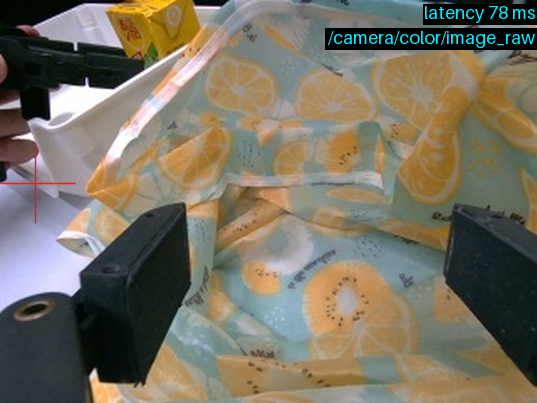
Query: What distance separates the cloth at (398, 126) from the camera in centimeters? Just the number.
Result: 19.4
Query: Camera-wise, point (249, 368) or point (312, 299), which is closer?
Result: point (249, 368)
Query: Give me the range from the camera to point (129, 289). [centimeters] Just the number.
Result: 6.8
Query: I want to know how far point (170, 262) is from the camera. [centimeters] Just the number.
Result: 8.9
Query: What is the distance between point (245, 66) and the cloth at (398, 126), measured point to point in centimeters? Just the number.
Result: 9.5
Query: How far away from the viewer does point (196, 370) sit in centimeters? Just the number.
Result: 13.1
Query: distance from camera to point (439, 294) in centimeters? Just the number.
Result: 15.5
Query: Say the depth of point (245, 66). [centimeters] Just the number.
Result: 21.6
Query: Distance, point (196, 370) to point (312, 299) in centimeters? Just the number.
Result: 8.0
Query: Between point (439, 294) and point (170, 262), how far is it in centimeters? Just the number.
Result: 12.1
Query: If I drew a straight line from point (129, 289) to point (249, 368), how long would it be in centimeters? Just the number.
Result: 6.8
